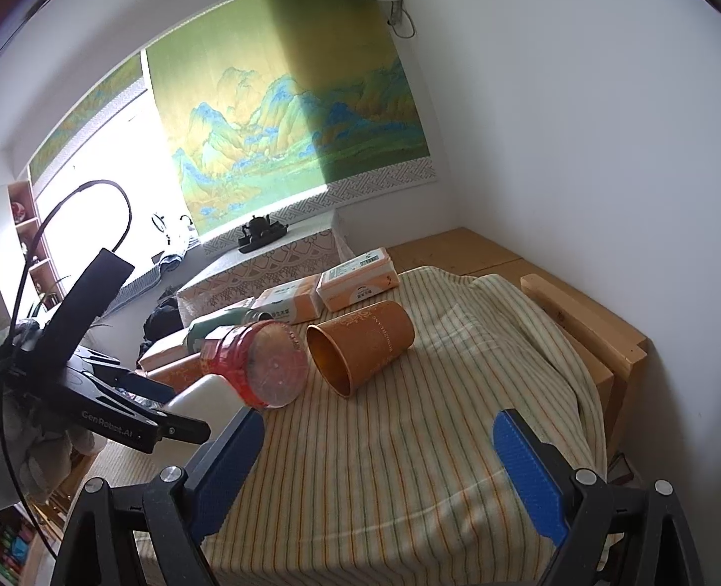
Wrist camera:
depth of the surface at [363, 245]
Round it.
roughly 72 in
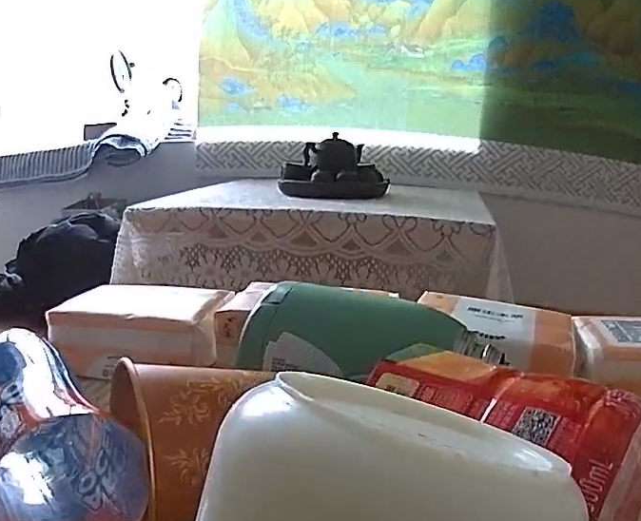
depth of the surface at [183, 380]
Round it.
roughly 8 in
